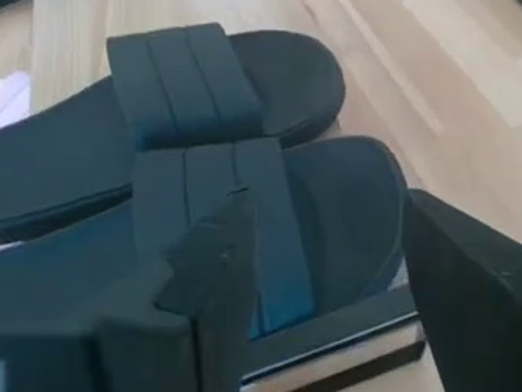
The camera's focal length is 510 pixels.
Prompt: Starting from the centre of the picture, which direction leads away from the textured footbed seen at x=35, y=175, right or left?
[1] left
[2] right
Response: [2]

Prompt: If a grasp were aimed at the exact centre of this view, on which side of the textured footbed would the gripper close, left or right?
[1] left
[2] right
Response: [2]

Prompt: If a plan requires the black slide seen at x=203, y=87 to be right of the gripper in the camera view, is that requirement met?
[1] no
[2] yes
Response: [1]

